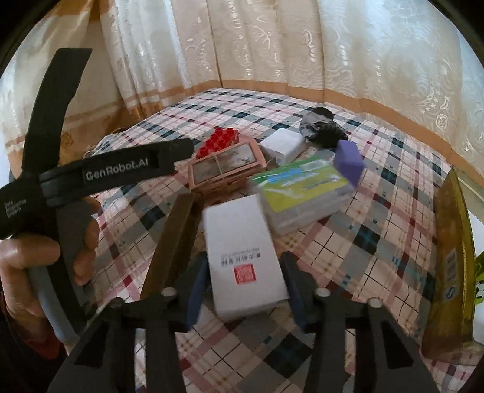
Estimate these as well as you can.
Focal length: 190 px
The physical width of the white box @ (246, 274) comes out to 3.9 cm.
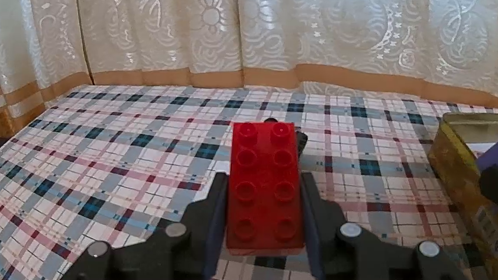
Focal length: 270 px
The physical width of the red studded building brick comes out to 2.9 cm.
